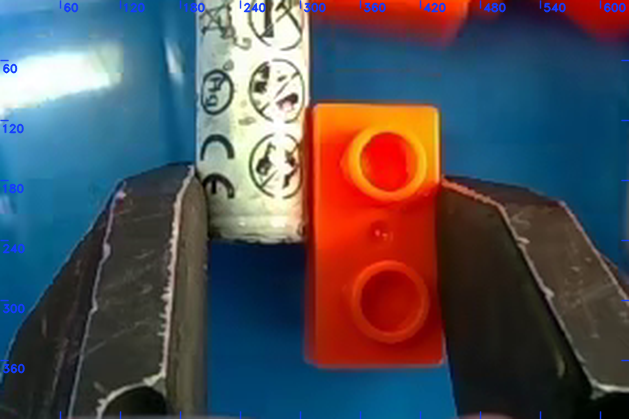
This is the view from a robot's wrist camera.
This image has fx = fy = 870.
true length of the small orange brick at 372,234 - 1.3 inches.
